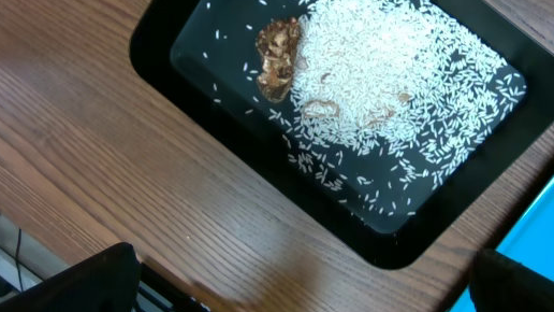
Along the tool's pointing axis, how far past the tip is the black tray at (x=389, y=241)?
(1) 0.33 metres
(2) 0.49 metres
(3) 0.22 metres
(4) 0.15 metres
4

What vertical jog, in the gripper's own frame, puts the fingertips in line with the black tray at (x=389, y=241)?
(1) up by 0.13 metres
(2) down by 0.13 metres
2

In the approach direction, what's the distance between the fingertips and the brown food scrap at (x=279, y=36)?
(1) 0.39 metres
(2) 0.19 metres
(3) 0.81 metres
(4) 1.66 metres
2

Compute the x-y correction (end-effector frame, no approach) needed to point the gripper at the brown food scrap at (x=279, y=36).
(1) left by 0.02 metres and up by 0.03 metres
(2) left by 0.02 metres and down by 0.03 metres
1

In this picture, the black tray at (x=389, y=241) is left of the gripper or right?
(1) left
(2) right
2

